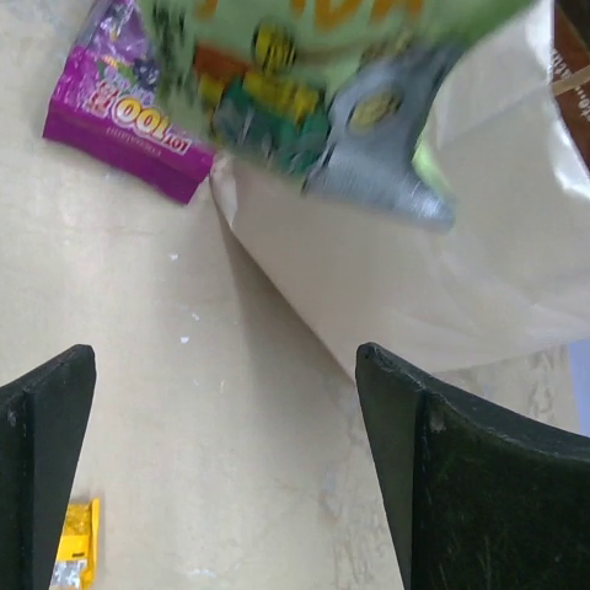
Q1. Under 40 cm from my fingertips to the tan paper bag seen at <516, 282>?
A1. yes

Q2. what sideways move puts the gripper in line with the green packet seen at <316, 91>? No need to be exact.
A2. 2 cm right

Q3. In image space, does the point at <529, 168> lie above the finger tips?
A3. yes

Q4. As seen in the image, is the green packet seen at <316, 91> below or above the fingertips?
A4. above

